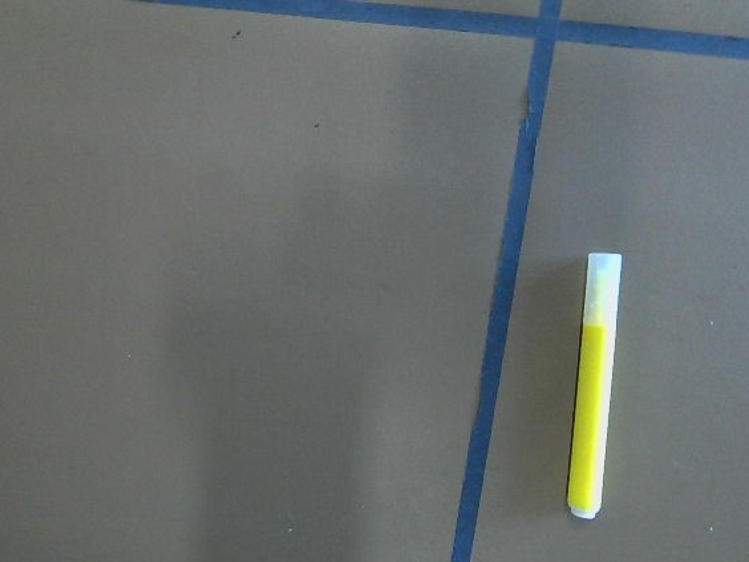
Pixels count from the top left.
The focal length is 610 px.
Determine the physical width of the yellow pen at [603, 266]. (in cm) 1.6
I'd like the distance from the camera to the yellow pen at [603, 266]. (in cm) 30.2
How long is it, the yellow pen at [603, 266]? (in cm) 13.2
